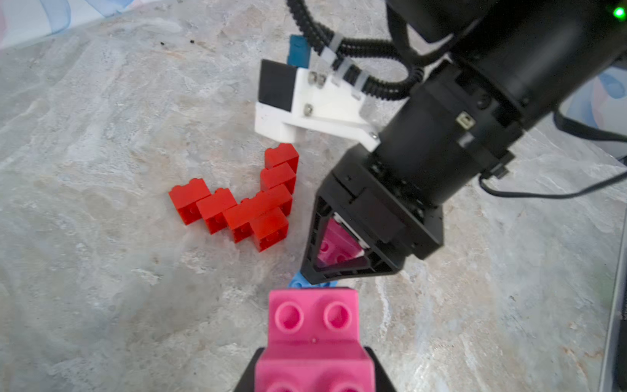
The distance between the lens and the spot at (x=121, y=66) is 33.3 centimetres.
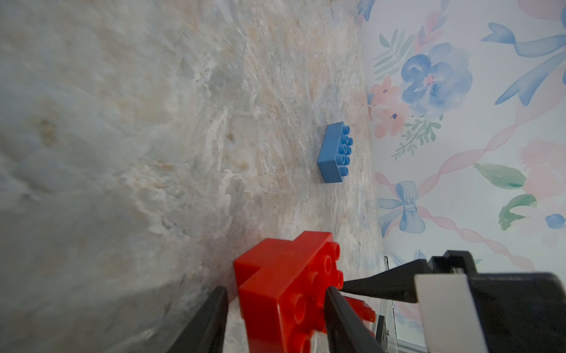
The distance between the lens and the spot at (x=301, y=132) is 18.9 centimetres.
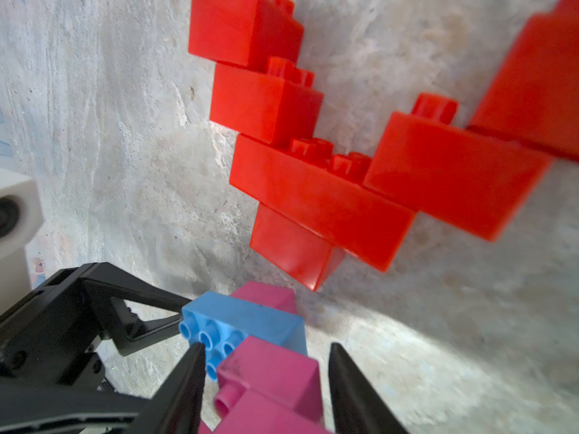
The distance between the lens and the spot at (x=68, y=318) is 13.7 centimetres.
